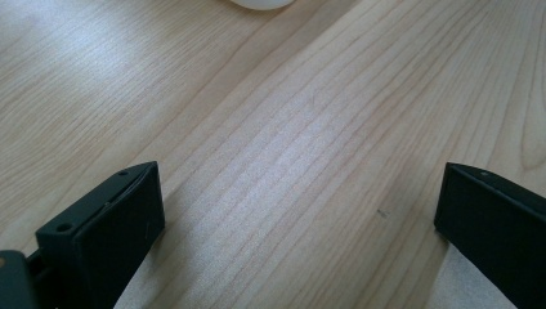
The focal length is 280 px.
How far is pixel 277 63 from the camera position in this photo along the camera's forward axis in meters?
0.130

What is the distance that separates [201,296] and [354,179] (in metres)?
0.066

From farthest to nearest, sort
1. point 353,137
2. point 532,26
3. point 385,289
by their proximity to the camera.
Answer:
point 532,26 → point 353,137 → point 385,289

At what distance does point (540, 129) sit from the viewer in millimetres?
112

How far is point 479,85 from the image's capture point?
0.122 m

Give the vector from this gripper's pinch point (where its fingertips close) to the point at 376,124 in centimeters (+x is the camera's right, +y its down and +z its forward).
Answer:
(3.3, -2.0, 0.1)

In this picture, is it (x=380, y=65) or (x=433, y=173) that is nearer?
(x=433, y=173)

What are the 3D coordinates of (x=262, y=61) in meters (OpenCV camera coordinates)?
(-0.005, -0.044, 0.130)

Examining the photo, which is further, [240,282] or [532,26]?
[532,26]

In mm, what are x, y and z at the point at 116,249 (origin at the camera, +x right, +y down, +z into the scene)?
(-36, 21, 63)

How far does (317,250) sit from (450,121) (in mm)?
77

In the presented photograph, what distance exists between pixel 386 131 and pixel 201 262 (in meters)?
0.085

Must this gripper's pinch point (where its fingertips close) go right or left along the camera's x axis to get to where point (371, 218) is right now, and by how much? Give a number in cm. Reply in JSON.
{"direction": "right", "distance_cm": 2.5}

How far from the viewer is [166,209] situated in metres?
0.100

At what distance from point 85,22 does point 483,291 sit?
0.676ft

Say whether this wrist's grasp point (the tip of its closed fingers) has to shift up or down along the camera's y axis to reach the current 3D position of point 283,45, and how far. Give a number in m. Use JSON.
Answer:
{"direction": "up", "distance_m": 0.060}

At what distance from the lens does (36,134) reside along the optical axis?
0.375 feet

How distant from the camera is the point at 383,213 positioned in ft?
0.322

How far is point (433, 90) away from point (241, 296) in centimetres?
11.3

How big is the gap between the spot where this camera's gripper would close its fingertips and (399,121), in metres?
0.047

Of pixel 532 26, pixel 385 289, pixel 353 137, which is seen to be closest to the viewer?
pixel 385 289

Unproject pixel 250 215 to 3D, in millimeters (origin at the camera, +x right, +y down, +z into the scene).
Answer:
(-8, 21, 98)

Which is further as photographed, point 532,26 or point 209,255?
point 532,26

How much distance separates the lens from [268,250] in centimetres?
9.3

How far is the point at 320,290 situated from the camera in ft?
0.287

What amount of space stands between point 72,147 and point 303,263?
100mm

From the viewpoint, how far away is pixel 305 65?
12.9 cm
